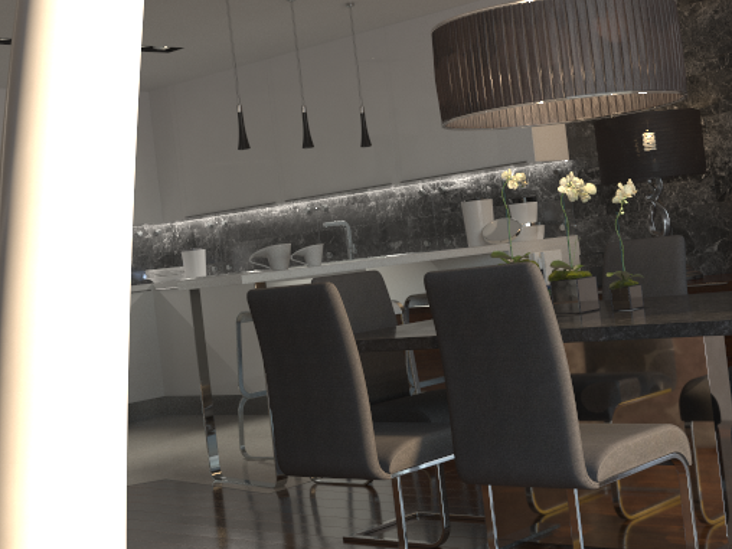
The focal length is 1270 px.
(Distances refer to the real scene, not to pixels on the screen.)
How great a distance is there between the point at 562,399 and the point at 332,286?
2.55 ft

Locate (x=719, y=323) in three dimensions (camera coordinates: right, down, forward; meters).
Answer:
(0.89, 0.12, 3.15)

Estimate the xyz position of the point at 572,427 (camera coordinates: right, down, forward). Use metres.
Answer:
(0.50, 0.37, 3.04)

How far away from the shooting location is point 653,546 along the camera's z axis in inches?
153

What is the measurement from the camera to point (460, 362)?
324 centimetres

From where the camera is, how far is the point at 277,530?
197 inches

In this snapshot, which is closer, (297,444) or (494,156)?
(297,444)

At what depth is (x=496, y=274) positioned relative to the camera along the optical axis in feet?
10.1

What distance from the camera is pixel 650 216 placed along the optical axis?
7.00 m

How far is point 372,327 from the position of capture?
482 centimetres

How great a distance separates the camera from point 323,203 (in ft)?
30.5

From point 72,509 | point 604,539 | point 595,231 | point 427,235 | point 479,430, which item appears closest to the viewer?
point 72,509

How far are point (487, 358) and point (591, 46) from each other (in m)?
1.07

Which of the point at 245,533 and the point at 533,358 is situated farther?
the point at 245,533

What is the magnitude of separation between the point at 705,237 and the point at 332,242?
9.96 feet

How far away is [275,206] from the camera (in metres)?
9.60

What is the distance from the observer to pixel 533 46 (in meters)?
3.68

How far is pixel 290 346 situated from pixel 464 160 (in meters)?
4.40

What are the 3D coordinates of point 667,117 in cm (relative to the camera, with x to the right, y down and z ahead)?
(162, -84, 668)

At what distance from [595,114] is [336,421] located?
59.4 inches

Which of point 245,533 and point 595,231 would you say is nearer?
point 245,533

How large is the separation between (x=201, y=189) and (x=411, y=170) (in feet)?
7.10

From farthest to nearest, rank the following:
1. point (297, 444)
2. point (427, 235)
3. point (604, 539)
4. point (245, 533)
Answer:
point (427, 235), point (245, 533), point (604, 539), point (297, 444)
